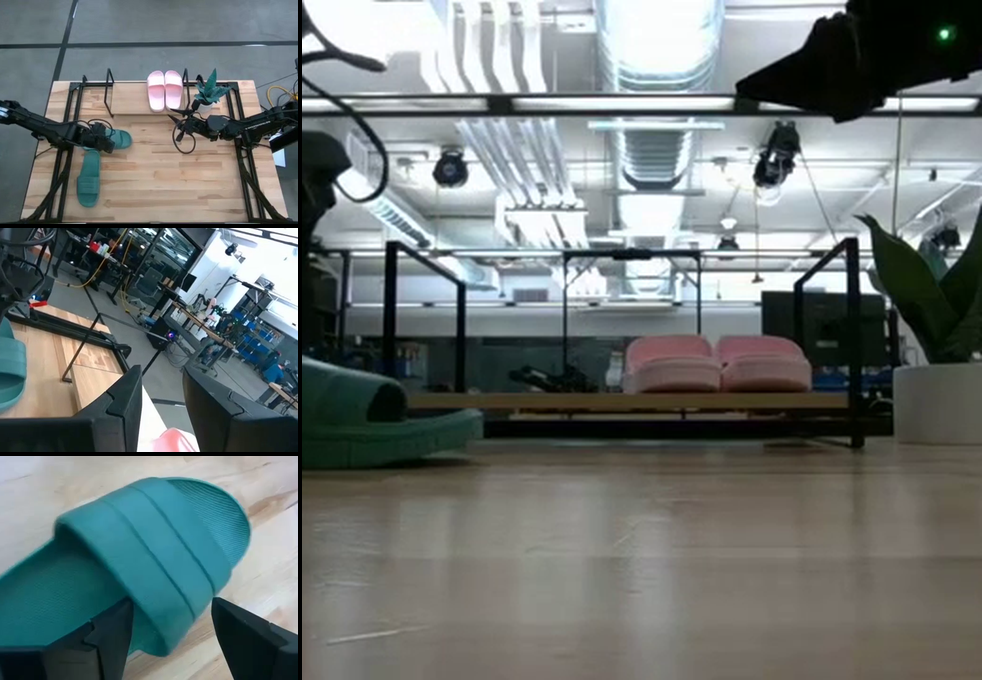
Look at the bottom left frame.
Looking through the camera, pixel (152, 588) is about 0.108 meters away.
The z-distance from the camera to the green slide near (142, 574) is 0.107 meters.
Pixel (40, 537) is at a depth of 0.150 meters.
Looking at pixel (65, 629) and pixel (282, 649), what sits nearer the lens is pixel (282, 649).
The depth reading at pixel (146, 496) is 0.121 meters.
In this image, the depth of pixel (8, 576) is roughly 0.122 meters.
